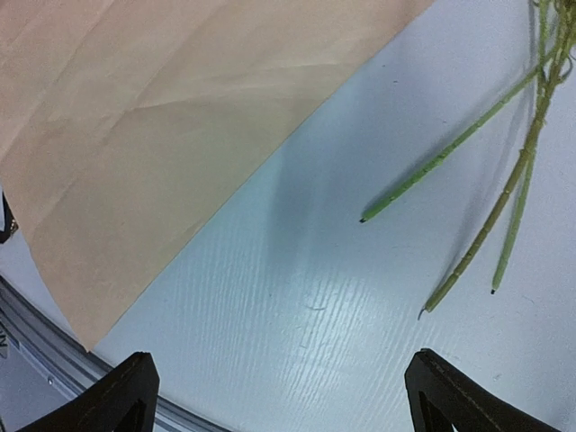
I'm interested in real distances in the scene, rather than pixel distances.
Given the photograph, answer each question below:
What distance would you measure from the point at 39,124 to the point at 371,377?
1.424ft

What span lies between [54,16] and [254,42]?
32.7 centimetres

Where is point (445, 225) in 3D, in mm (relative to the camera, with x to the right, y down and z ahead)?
(105, 6, 181)

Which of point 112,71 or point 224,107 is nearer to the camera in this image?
point 224,107

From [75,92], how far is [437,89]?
0.339 metres

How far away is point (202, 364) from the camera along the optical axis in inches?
9.33

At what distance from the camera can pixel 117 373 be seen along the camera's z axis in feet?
0.250

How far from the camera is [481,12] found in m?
0.159

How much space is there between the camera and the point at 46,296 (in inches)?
11.72

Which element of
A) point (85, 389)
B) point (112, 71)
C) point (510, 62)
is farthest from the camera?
point (85, 389)

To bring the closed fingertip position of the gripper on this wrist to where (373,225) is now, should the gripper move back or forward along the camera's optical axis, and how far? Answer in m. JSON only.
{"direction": "forward", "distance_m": 0.100}

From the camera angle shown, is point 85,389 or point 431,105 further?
point 85,389

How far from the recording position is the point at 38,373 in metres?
0.307

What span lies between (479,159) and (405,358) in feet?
0.476

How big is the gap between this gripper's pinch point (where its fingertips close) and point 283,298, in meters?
0.120

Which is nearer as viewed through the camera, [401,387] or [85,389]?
[401,387]

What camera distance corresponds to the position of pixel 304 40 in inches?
7.76

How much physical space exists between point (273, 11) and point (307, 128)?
0.100 m

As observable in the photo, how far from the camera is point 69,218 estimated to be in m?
0.272

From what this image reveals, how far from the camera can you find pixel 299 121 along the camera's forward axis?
7.97 inches

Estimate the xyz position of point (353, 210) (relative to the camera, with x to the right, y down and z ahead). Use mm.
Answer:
(46, -4, 197)

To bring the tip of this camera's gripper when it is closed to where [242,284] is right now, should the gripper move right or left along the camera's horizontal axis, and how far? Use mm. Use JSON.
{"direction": "left", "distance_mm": 31}

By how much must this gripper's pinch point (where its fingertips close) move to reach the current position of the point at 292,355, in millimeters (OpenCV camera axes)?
(6, 52, 121)

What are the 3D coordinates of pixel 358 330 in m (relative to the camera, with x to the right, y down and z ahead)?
(0.053, 0.079, 0.201)

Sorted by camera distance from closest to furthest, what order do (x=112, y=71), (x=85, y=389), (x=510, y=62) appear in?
(x=510, y=62) < (x=112, y=71) < (x=85, y=389)

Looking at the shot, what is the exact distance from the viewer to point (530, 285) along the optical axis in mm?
165

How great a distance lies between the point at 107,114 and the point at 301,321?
0.816 feet
